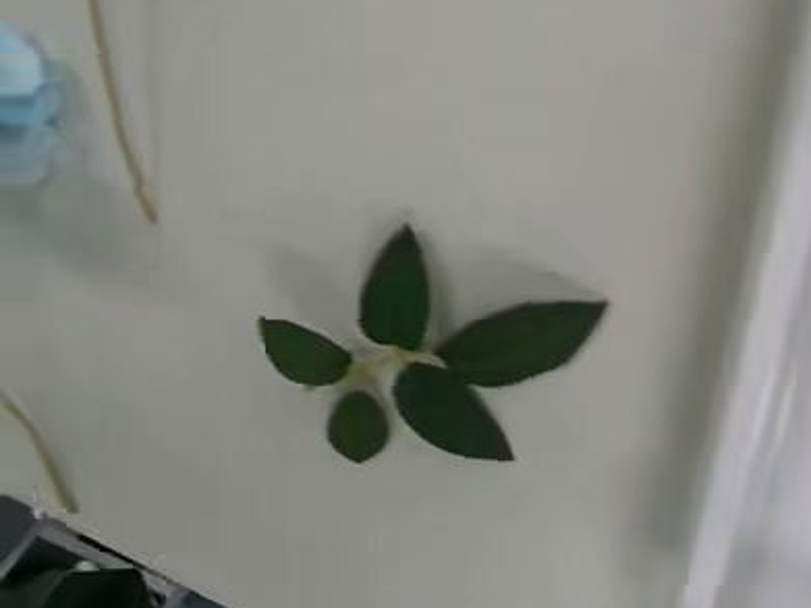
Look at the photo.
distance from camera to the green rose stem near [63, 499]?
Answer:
About 0.487 m.
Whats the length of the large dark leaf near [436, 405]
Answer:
It's about 0.054 m long.
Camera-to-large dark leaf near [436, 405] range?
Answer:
It's about 0.359 m away.
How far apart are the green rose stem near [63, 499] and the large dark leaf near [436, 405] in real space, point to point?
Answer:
0.281 m or so.
